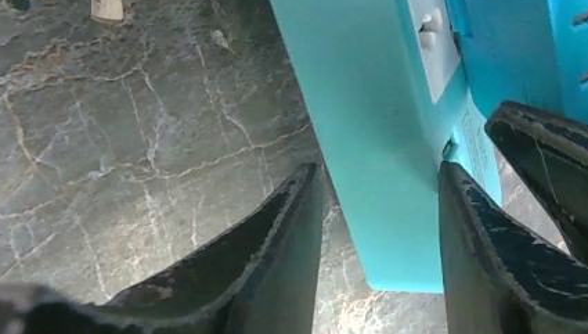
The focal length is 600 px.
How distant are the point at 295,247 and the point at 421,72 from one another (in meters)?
0.059

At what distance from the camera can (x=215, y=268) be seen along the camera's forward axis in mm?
90

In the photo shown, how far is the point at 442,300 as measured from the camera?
0.785 ft

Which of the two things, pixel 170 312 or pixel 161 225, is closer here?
pixel 170 312

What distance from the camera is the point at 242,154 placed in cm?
17.4

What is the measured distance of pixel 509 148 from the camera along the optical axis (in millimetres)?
127

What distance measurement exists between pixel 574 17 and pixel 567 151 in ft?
0.085

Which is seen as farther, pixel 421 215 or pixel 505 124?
pixel 421 215

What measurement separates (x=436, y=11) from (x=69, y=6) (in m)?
0.084

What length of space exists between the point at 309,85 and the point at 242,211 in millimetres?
50

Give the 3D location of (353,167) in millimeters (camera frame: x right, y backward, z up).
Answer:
(16, -154, 0)

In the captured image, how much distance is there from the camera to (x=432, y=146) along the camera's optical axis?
0.463ft

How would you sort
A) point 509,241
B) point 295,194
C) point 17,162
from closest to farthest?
point 509,241
point 295,194
point 17,162

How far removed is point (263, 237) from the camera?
0.332ft

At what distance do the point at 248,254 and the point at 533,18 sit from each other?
0.229 ft

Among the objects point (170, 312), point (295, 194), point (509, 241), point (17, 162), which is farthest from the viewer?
point (17, 162)

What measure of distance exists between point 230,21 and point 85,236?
65 mm

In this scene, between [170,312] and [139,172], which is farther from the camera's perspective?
[139,172]

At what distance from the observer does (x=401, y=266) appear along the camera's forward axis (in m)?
0.165

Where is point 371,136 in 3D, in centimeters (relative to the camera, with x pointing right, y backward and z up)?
(1.9, -14.6, 0.8)

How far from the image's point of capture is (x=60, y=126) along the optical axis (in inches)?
5.82

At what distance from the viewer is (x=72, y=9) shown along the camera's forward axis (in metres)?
0.142

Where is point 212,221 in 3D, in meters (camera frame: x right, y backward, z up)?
(-0.022, -0.175, -0.015)
